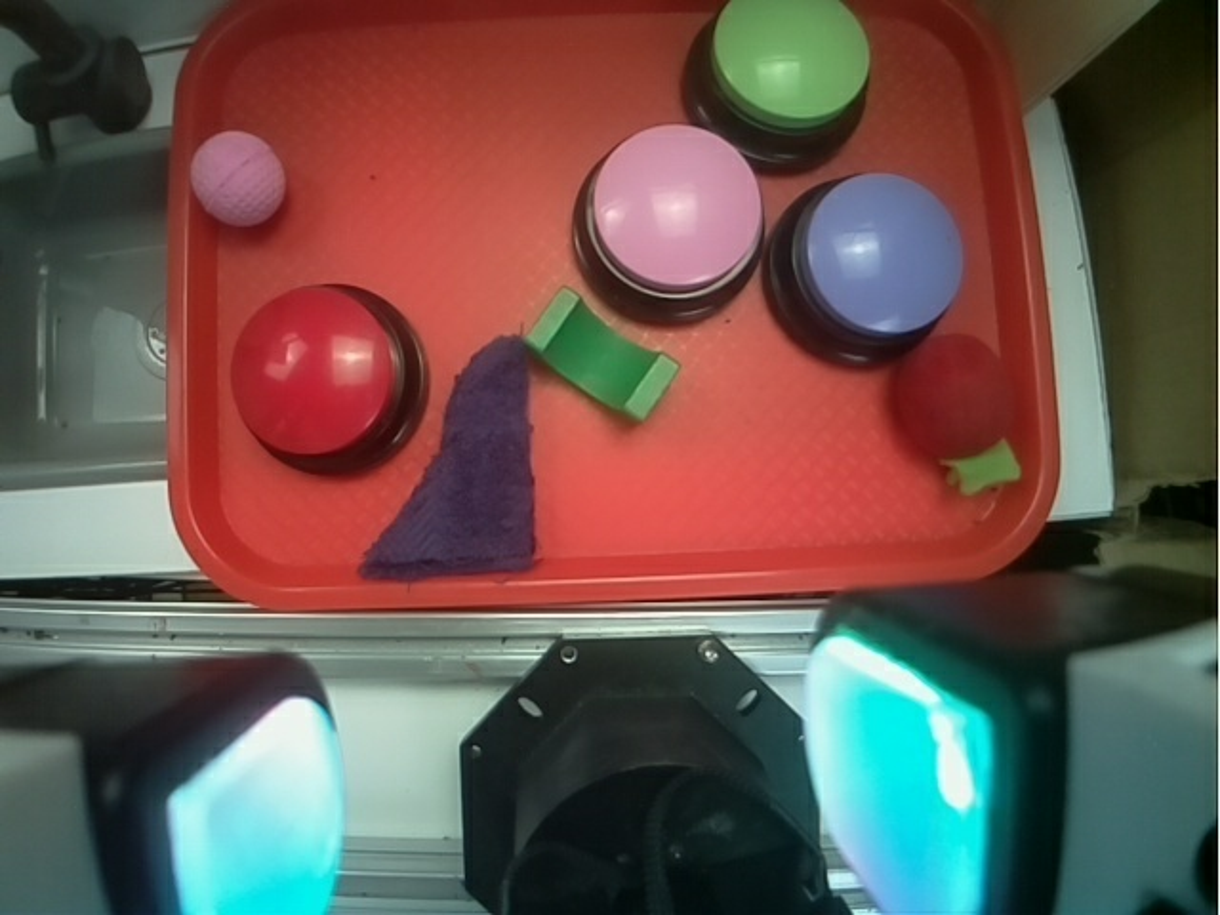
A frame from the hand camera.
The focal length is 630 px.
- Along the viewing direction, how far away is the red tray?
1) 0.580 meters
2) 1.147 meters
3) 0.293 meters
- 3
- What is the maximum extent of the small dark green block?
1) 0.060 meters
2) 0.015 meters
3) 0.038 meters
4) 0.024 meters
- 1
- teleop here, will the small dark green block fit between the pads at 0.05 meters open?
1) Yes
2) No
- 1
